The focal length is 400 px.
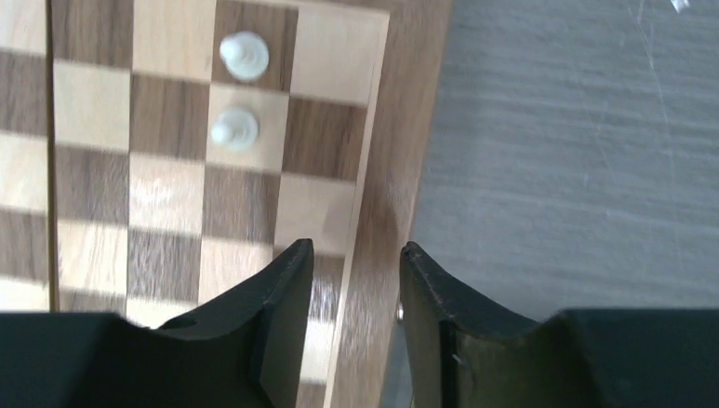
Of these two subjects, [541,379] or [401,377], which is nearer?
[541,379]

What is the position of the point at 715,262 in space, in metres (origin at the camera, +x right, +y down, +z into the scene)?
(0.176, 0.029, 0.196)

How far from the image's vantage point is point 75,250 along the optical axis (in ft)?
0.541

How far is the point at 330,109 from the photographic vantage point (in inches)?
6.05

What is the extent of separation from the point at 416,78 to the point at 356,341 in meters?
0.113

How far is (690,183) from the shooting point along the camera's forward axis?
0.186 meters

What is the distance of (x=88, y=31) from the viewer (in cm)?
14.5

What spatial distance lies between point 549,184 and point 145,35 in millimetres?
179

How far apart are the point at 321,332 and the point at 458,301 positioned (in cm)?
10.2

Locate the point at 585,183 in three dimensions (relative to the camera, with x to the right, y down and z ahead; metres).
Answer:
(0.106, -0.010, 0.186)

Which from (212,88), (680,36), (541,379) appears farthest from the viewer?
(680,36)

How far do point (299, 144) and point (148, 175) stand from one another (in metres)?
0.061

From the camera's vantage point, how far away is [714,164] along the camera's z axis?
0.184m

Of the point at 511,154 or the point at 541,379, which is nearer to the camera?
the point at 541,379

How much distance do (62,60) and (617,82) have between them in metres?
0.226

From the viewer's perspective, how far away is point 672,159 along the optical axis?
184 mm

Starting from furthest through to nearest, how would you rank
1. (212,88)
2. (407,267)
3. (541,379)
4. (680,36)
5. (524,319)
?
(680,36) > (212,88) > (407,267) > (524,319) > (541,379)

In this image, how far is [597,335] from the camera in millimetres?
34

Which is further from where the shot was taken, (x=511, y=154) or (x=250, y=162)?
(x=511, y=154)

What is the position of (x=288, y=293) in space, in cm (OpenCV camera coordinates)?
(-1.9, 2.4, 10.7)

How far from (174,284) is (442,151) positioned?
130 millimetres

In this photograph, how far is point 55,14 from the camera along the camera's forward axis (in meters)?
0.144

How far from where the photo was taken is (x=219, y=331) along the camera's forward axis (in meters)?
0.067
